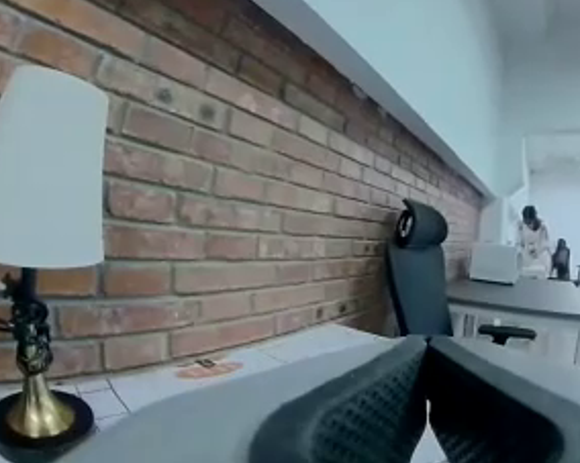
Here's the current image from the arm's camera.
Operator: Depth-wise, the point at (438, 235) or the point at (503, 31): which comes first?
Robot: The point at (438, 235)
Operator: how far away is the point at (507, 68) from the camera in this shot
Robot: 7.6 feet
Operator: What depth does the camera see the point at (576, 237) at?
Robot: 10.5 feet
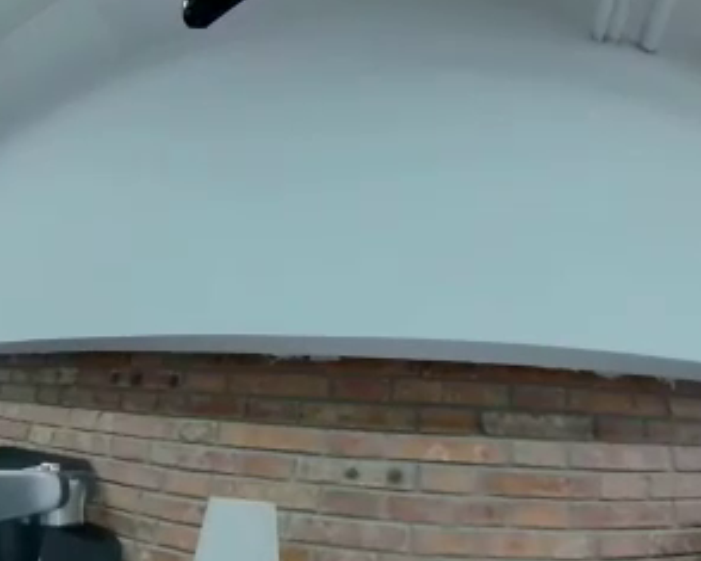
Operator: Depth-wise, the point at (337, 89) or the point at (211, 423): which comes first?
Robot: The point at (211, 423)
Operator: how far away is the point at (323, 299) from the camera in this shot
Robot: 2.3 feet
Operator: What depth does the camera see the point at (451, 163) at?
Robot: 2.8 feet
